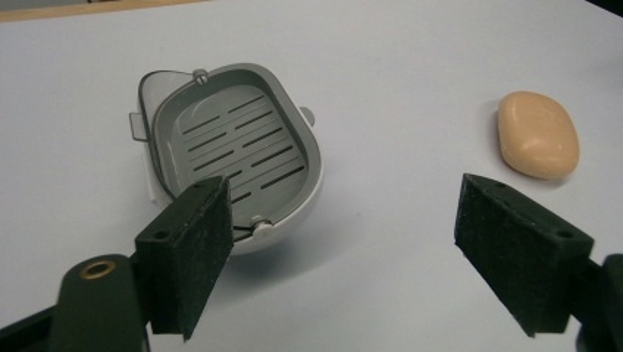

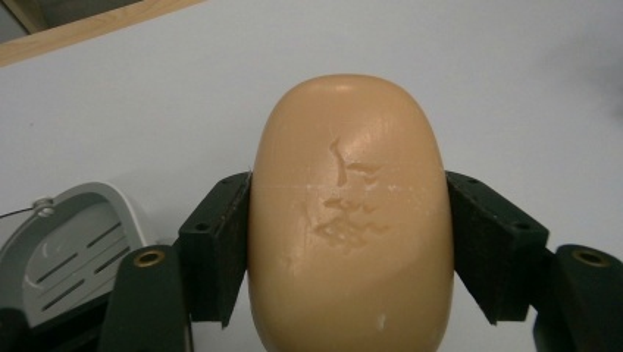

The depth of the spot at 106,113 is twenty-six centimetres.
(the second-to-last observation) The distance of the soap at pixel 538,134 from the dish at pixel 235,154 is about twenty-two centimetres.
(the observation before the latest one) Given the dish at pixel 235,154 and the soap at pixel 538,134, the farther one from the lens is the soap.
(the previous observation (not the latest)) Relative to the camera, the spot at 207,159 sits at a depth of nineteen centimetres.
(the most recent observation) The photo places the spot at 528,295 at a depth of seven centimetres.
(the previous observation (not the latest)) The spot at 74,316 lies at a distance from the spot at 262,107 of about sixteen centimetres.
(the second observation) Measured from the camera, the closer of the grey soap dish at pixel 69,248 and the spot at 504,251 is the spot at 504,251.
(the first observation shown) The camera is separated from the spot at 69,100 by twenty-five centimetres.
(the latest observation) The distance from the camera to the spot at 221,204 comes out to eight centimetres.
